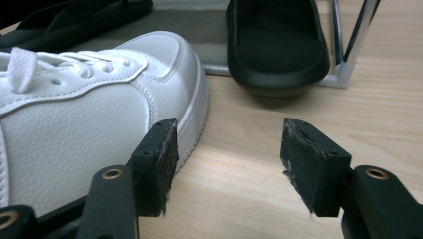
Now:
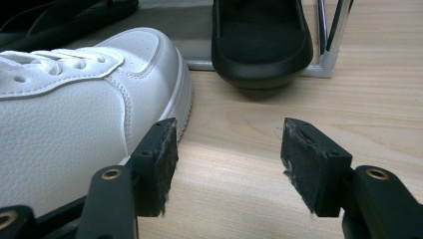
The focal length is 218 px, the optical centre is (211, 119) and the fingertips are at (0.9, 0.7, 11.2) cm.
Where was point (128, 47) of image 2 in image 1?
[149, 50]
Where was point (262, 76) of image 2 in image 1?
[280, 85]
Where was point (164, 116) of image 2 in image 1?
[183, 120]
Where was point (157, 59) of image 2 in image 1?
[177, 63]
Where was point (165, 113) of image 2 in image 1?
[184, 117]
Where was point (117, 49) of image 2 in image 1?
[139, 52]
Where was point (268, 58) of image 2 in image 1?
[286, 67]
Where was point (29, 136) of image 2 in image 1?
[65, 138]
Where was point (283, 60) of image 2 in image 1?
[301, 70]
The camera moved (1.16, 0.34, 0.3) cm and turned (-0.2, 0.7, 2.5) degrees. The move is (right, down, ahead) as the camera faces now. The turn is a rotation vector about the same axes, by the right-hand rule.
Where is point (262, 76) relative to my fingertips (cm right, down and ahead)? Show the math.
Match in image 1: (280, 85)
Lens distortion: small
Corrected for the turn = (280, 85) rotated by (0.2, -0.7, -2.5) degrees = (276, 81)
Disparity in x = 276 - 262 = 14 px
Pixels from centre = 276 - 211 = 65 px
Depth = (focal length * move right - pixels from centre * move ahead) / disparity = (218 * 1.16 - 65 * 0.3) / 14 = (252.88 - 19.5) / 14 = 233.38 / 14 = 16.7 cm
Right of the camera = (x - centre x) * depth / focal length = (262 - 211) * 16.7 / 218 = 3.9 cm
Down from the camera = (y - centre y) * depth / focal length = (76 - 119) * 16.7 / 218 = -3.3 cm
From the fingertips = (right, down, depth) - fingertips = (3.9, -3.3, 16.7) - (0.9, 0.7, 11.2) = (3.0, -4.0, 5.5) cm
Between the fingers? no
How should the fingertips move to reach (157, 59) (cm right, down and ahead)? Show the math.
Match in image 1: (177, 63)
Lens distortion: small
Corrected for the turn = (177, 63) rotated by (0.2, -0.7, -2.5) degrees = (172, 64)
Disparity in x = 172 - 157 = 15 px
Pixels from centre = 172 - 211 = -39 px
Depth = (focal length * move right - pixels from centre * move ahead) / disparity = (218 * 1.16 - (-39) * 0.3) / 15 = (252.88 - (-11.7)) / 15 = 264.58 / 15 = 17.6 cm
Right of the camera = (x - centre x) * depth / focal length = (157 - 211) * 17.6 / 218 = -4.4 cm
Down from the camera = (y - centre y) * depth / focal length = (59 - 119) * 17.6 / 218 = -4.8 cm
From the fingertips = (right, down, depth) - fingertips = (-4.4, -4.8, 17.6) - (0.9, 0.7, 11.2) = (-5.3, -5.5, 6.4) cm
Between the fingers? no
